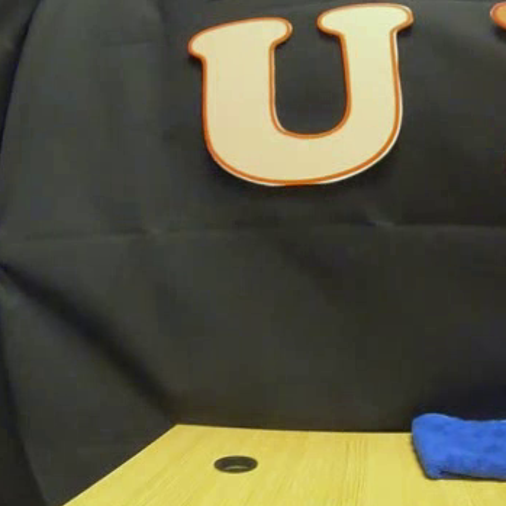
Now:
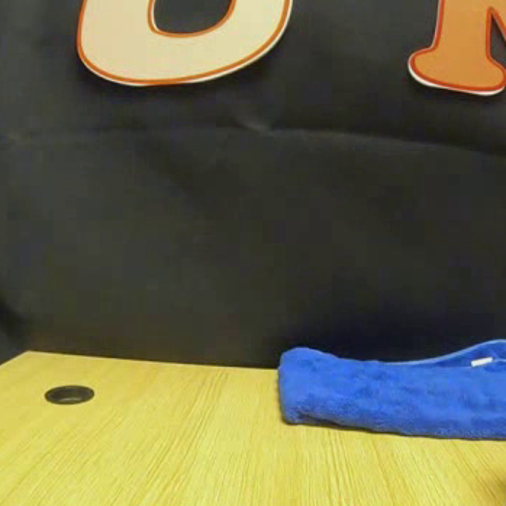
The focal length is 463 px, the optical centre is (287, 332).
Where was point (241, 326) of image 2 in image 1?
[376, 397]
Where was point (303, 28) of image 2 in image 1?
[413, 125]
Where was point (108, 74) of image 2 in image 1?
[243, 174]
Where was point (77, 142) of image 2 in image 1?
[221, 237]
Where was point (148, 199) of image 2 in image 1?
[292, 288]
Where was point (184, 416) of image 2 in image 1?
[343, 479]
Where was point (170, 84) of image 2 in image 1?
[303, 185]
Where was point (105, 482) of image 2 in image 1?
out of view
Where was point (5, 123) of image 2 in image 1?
[145, 217]
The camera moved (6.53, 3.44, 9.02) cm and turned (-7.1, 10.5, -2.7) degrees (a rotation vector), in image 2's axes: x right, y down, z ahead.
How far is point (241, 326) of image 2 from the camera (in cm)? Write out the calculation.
Match in image 1: (376, 397)
Lens distortion: too large to triangulate
Depth by eye: about 58.1 cm
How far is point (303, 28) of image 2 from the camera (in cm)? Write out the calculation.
Match in image 1: (413, 125)
Lens distortion: too large to triangulate
Depth by eye: about 42.9 cm
